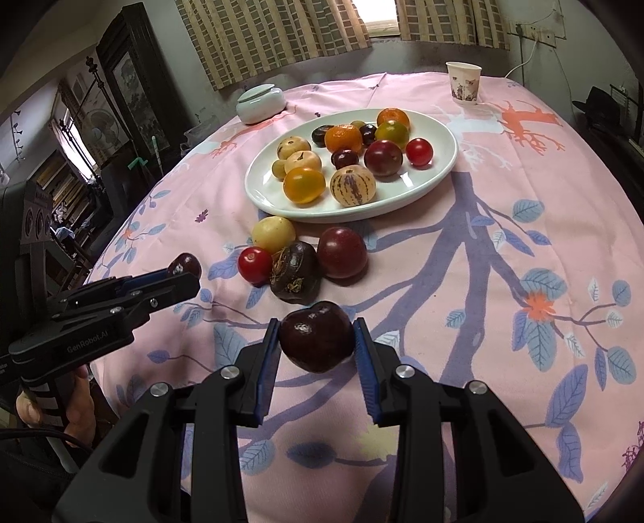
Is the distance from the camera to the point at x=142, y=293 greater than the distance to the point at x=440, y=392? Format: JSON
=> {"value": true}
Is it the point at x=125, y=248 or the point at x=182, y=236 that's closer to the camera? Format: JSON
=> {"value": "point at x=182, y=236"}
In terms of distance to the camera, which is greater: the point at x=298, y=275 or the point at x=224, y=396? Format: JSON
=> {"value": "point at x=298, y=275"}
How far from the camera would you say the point at x=169, y=288 is? In cm, please. No need to be exact. Format: JSON
=> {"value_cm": 14}
If you measured straight from the point at x=125, y=248 to the point at x=224, y=396 with a ruler, what would you get? In cm, please. No need to be exact. Format: JSON
=> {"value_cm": 45}
